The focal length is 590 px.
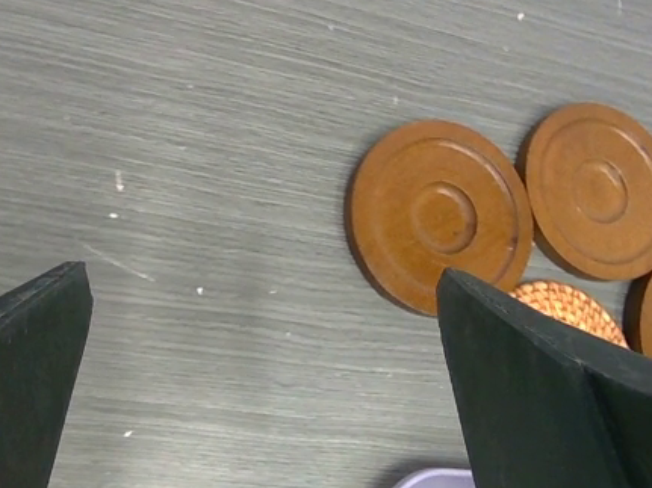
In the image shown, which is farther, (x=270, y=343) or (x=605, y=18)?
(x=605, y=18)

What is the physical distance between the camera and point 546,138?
357mm

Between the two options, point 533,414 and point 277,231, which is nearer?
point 533,414

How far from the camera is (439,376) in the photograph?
0.322 meters

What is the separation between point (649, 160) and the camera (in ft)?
1.253

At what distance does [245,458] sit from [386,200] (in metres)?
0.147

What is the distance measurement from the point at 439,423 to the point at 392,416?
0.027 metres

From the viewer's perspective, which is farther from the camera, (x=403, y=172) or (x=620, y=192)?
(x=620, y=192)

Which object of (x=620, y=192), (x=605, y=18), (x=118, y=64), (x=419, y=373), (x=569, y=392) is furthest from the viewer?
(x=605, y=18)

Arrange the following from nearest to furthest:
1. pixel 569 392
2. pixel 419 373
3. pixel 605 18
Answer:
pixel 569 392, pixel 419 373, pixel 605 18

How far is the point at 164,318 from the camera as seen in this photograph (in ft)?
0.916

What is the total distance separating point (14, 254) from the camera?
26.1cm

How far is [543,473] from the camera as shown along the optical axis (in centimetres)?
9.7

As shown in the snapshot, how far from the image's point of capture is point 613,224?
367mm

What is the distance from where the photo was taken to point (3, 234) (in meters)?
0.260

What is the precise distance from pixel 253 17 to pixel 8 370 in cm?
26.6

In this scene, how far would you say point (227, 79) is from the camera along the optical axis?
30.9 centimetres

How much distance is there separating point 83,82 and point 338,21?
0.146 meters

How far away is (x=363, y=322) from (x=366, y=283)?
0.067ft

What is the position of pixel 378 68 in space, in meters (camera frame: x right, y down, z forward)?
(0.030, -0.101, 0.340)

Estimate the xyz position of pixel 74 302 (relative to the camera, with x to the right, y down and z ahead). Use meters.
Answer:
(-0.058, 0.014, 0.133)

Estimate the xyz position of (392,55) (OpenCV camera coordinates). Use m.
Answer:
(0.039, -0.110, 0.345)
